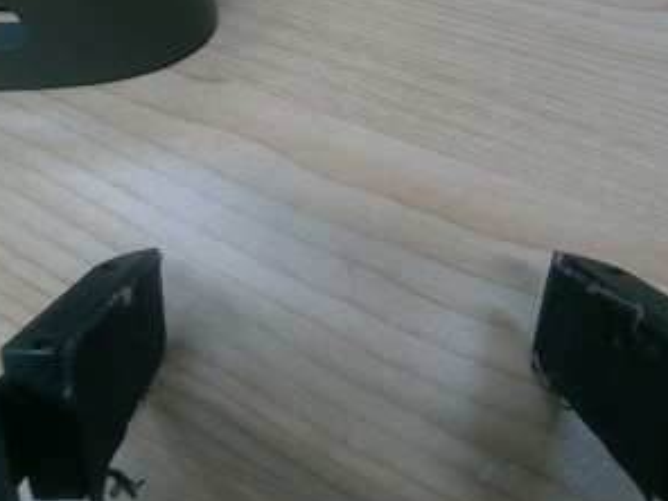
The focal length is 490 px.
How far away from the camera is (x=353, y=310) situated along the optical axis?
5.05 inches

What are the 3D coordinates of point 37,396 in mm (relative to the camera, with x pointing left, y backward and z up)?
(38, -60, -19)

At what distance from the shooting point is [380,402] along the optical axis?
0.385 ft

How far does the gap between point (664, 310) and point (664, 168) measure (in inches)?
4.12

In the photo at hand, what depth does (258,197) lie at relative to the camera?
144 millimetres

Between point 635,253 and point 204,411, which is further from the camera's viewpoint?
point 635,253

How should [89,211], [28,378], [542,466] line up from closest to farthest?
[28,378] < [542,466] < [89,211]

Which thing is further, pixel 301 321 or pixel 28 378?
pixel 301 321

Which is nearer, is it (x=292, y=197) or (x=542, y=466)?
(x=542, y=466)

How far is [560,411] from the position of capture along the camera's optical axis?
11.8 cm

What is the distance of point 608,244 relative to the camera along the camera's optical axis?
0.467 ft

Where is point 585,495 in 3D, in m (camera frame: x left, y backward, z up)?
(-0.055, -0.110, -0.054)

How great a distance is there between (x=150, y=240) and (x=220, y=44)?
0.08 m

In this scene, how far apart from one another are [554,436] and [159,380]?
0.09 metres

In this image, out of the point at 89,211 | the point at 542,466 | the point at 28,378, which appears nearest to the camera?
the point at 28,378

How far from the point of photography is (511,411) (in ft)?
0.39

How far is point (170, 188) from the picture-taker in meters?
0.14

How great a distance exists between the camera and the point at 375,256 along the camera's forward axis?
0.14m

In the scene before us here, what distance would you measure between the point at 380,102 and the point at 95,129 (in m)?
0.09

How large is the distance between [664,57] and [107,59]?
0.19 m

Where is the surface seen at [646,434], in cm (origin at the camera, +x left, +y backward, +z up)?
(-4.4, -7.2, -2.6)

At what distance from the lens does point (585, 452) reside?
114mm

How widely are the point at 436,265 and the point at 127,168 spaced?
96 mm
